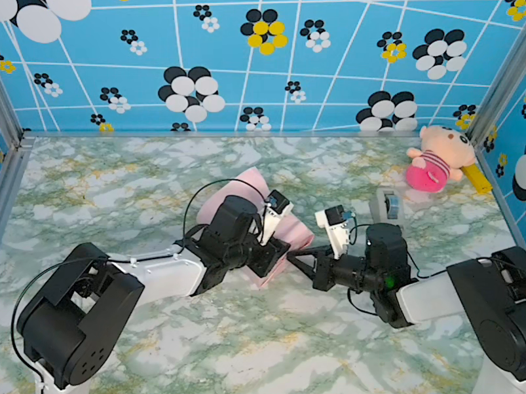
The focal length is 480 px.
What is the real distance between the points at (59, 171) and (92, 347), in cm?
72.9
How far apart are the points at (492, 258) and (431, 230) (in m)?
0.47
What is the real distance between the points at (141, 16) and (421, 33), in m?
0.60
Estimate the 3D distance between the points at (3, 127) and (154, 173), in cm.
41.2
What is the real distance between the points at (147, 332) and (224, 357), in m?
0.15
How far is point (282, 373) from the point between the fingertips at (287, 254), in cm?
21.5
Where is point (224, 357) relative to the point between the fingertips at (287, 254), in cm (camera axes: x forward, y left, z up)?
-6.2, 12.5, -17.6
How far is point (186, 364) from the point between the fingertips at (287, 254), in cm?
27.9
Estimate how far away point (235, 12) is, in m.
1.02
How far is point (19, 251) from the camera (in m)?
1.03
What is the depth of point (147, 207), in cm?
108.5
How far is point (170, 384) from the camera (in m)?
0.85
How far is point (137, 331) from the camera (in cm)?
90.9
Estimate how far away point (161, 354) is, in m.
0.88
